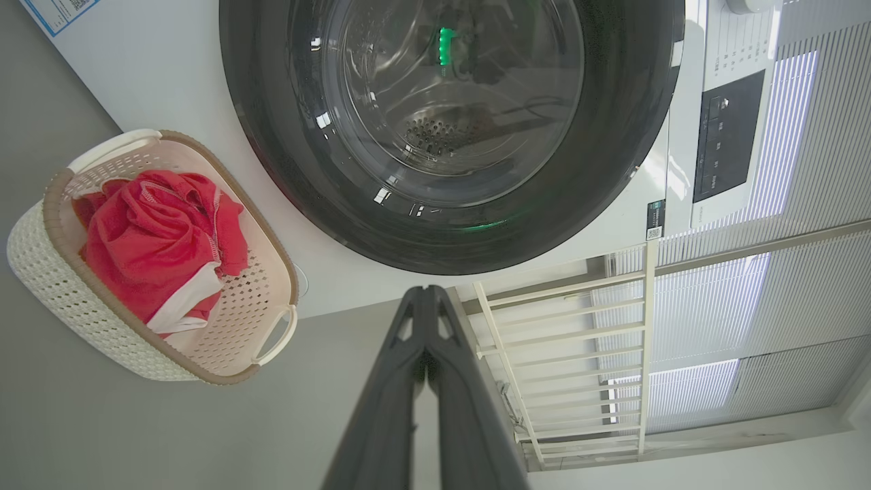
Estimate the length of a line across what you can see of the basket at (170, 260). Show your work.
Actual size ≈ 25.2 cm
Endpoints: (86, 340), (243, 191)
Size in the image = √((243 − 86)² + (340 − 191)²) = 216 px
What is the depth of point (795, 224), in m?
1.53
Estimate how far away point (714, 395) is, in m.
2.29
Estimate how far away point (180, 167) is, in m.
0.40
